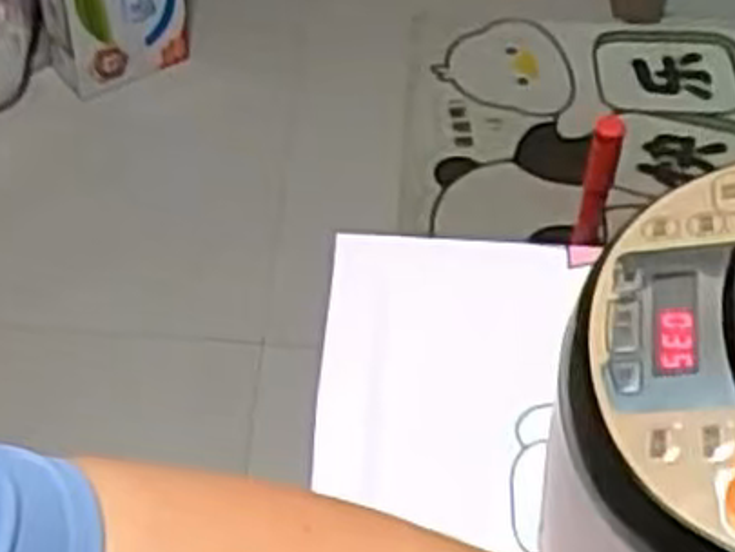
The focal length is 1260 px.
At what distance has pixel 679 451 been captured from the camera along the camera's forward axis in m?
0.48

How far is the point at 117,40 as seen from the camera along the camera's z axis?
1.90 m

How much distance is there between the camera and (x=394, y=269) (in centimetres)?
76.3

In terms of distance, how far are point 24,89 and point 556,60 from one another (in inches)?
33.31

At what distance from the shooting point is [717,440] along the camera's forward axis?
0.47 meters

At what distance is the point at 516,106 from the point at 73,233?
2.375 feet

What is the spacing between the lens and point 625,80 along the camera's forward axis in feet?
6.79

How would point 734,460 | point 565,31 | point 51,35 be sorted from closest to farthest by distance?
1. point 734,460
2. point 51,35
3. point 565,31

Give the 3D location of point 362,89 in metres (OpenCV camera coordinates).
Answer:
(-0.009, -0.285, 1.934)

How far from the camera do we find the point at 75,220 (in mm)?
1936

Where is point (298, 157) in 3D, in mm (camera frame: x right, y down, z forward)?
(-106, -182, 1926)

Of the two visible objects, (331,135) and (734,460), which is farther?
(331,135)

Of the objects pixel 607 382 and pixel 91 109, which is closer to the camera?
pixel 607 382

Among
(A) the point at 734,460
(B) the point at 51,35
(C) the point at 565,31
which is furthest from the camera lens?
(C) the point at 565,31

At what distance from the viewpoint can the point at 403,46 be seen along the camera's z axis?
6.461 ft

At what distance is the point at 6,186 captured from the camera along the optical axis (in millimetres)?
1921

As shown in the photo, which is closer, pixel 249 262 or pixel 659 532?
pixel 659 532

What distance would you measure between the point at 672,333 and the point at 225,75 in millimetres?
1533

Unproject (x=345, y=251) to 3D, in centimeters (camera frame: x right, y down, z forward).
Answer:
(-1.3, -1.5, 76.0)

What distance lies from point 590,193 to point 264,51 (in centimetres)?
99.2

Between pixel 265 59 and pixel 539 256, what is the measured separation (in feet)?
4.18

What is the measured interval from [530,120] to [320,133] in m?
0.34

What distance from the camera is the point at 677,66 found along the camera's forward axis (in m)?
2.04
